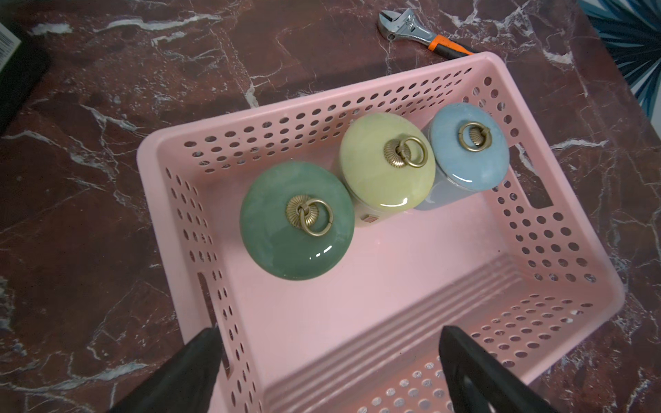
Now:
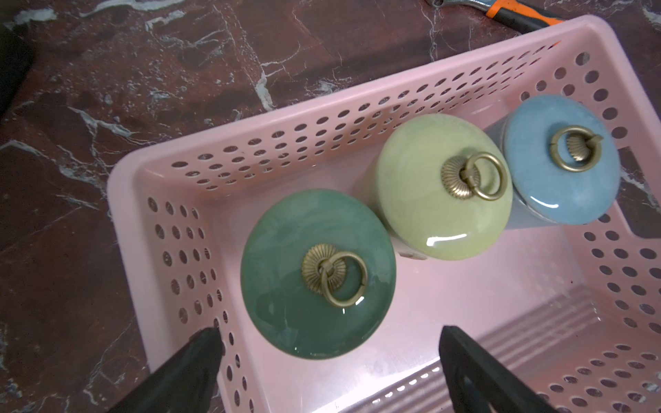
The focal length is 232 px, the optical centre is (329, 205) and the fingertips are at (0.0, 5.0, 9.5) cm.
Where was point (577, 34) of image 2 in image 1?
[482, 64]
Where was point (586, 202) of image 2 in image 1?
[485, 173]
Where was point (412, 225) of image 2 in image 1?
[365, 186]
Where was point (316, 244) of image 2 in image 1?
[296, 194]
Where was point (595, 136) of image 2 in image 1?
[485, 128]
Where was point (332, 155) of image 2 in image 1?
[308, 149]
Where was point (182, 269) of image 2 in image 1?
[189, 226]
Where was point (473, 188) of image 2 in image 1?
[404, 158]
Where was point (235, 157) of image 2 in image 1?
[232, 142]
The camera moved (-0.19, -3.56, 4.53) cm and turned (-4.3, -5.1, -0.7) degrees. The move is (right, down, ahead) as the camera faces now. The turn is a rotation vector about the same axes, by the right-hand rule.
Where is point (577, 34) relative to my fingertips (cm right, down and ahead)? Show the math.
In image 1: (482, 64)
Lens distortion: small
Corrected for the turn = (482, 64) rotated by (4.3, 5.1, 0.7) degrees = (525, 30)
Disparity in x = 525 - 577 = -52 px
Pixels from centre = 525 - 329 = 196 px
Depth = (focal length * move right - pixels from centre * move ahead) / disparity = (232 * (-0.19) - 196 * 4.53) / (-52) = (-44.08 - 887.88) / (-52) = -931.96 / (-52) = 17.9 cm
Right of the camera ~ 19.2 cm
Down from the camera ~ -12.4 cm
From the fingertips = (right, down, depth) - fingertips = (19.2, -12.4, 17.9) - (0.0, 5.0, 9.5) = (19.2, -17.4, 8.4) cm
Between the fingers? no
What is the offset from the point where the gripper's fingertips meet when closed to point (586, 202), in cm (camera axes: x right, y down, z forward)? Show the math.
In image 1: (485, 173)
Lens distortion: small
Corrected for the turn = (485, 173) rotated by (4.3, 5.1, 0.7) degrees = (520, 154)
Disparity in x = 520 - 586 = -66 px
Pixels from centre = 520 - 329 = 191 px
Depth = (focal length * move right - pixels from centre * move ahead) / disparity = (232 * (-0.19) - 191 * 4.53) / (-66) = (-44.08 - 865.23) / (-66) = -909.31 / (-66) = 13.8 cm
Right of the camera = (x - centre x) * depth / focal length = (586 - 329) * 13.8 / 232 = 15.3 cm
Down from the camera = (y - centre y) * depth / focal length = (202 - 205) * 13.8 / 232 = -0.2 cm
From the fingertips = (right, down, depth) - fingertips = (15.3, -0.2, 13.8) - (0.0, 5.0, 9.5) = (15.3, -5.2, 4.3) cm
Between the fingers? no
